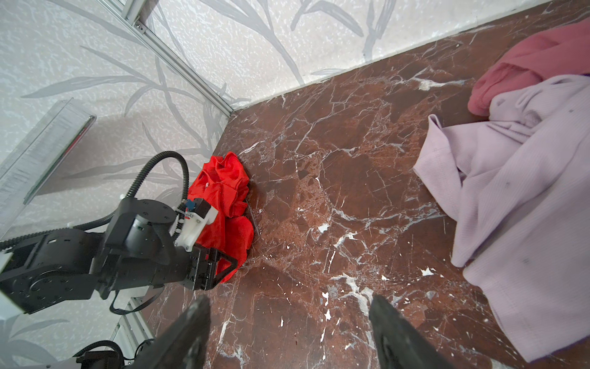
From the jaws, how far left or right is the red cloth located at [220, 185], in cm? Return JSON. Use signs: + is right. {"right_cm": -15.4}
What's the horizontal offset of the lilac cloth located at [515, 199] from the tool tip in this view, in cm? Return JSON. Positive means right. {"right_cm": 20.0}
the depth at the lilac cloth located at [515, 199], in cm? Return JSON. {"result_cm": 18.0}
